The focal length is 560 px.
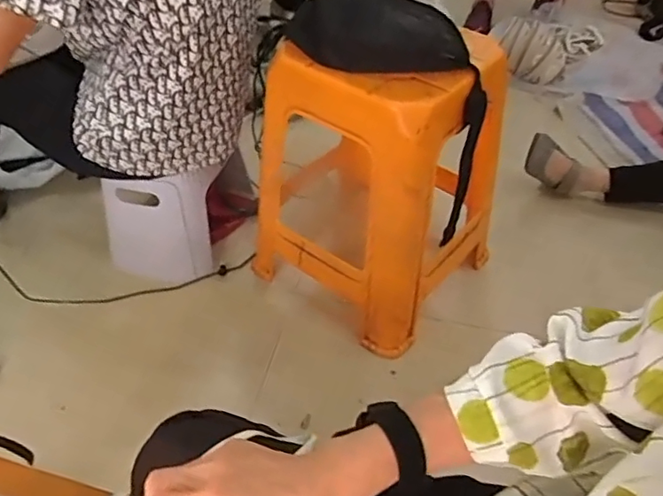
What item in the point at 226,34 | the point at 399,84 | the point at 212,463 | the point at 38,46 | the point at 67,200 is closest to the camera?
the point at 212,463

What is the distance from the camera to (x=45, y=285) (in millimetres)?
1186

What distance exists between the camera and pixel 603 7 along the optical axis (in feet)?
6.827

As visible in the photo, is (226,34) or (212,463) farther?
(226,34)

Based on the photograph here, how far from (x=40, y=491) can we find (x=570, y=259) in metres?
1.065

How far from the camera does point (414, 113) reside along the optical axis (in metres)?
0.761

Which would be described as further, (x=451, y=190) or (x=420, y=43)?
(x=451, y=190)

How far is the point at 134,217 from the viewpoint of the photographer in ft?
3.539

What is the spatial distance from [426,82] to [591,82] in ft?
3.627

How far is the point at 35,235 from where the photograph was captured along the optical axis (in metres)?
1.272

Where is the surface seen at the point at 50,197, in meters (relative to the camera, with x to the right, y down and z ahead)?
(-0.656, -0.117, 1.307)

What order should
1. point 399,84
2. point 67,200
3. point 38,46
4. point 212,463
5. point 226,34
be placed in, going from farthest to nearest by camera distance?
1. point 67,200
2. point 38,46
3. point 226,34
4. point 399,84
5. point 212,463

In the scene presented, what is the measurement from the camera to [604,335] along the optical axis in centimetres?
39.6

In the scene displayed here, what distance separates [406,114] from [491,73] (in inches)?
7.98

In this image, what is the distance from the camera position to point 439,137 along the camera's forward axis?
78.6cm

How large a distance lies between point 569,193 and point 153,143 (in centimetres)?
98.0

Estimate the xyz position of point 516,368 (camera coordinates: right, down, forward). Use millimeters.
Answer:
(137, 89, 415)

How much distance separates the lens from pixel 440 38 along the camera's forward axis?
2.653 ft

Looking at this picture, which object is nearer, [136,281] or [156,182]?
[156,182]

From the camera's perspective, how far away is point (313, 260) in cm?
101.7

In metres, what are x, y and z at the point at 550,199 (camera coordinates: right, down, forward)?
(0.542, -0.119, 1.379)

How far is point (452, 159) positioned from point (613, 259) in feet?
1.371

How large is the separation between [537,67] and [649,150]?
41.4cm
